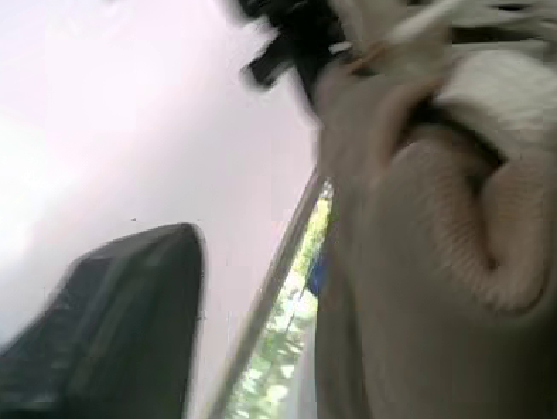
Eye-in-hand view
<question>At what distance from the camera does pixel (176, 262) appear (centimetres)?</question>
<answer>The depth is 8.6 centimetres.</answer>
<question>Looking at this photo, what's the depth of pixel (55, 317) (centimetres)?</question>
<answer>About 6.8 centimetres from the camera.</answer>
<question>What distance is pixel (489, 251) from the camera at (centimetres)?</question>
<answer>It's about 7.5 centimetres away.</answer>
